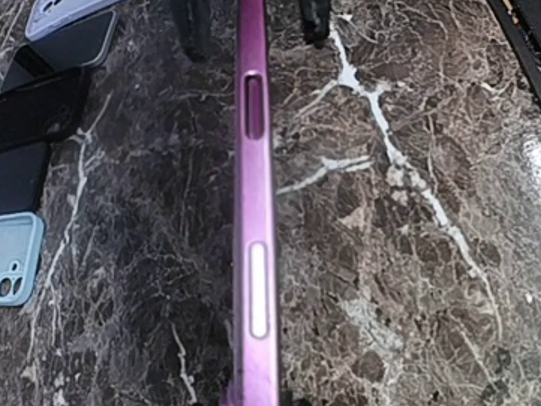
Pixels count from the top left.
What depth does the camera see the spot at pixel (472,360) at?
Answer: about 9.2in
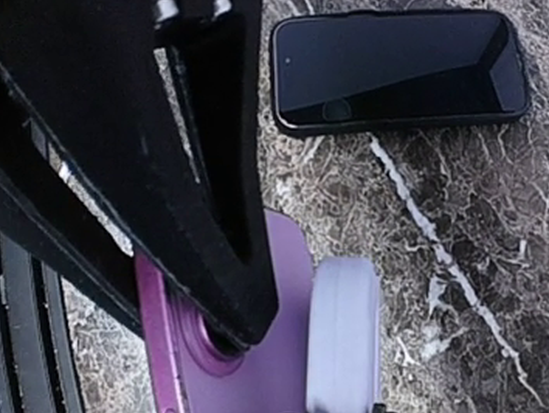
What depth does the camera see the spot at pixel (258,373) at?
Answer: about 4.3in
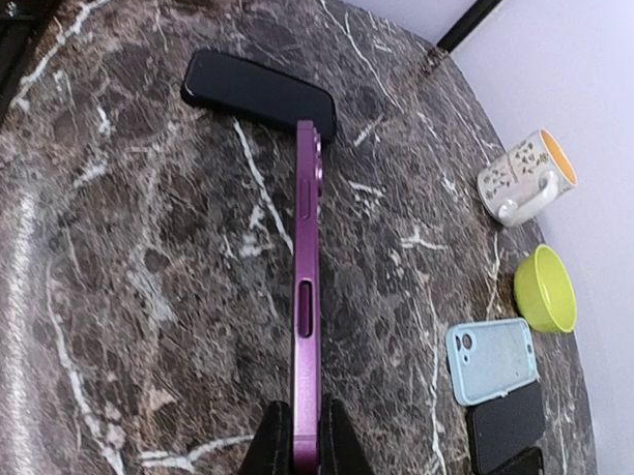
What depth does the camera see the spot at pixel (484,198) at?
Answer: about 17.0in
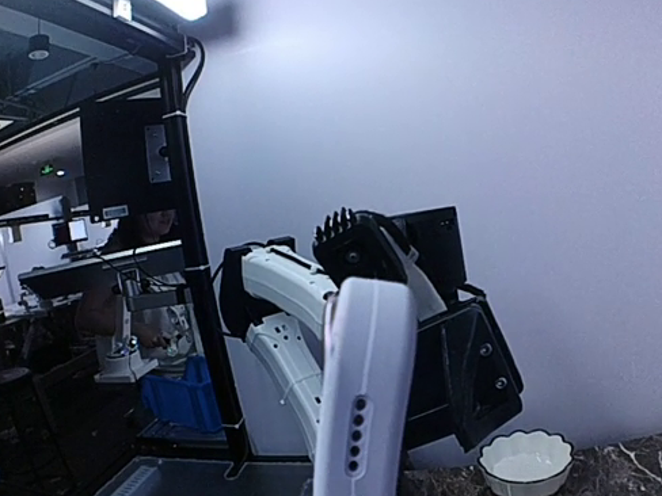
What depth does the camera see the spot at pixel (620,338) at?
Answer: about 24.8in
